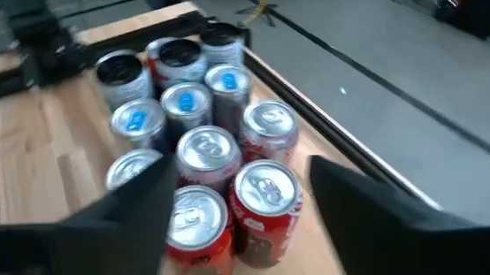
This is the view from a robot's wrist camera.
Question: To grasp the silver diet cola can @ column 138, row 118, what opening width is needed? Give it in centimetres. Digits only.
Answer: 5.1

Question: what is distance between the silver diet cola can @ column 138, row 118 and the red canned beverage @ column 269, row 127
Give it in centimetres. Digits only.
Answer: 13.3

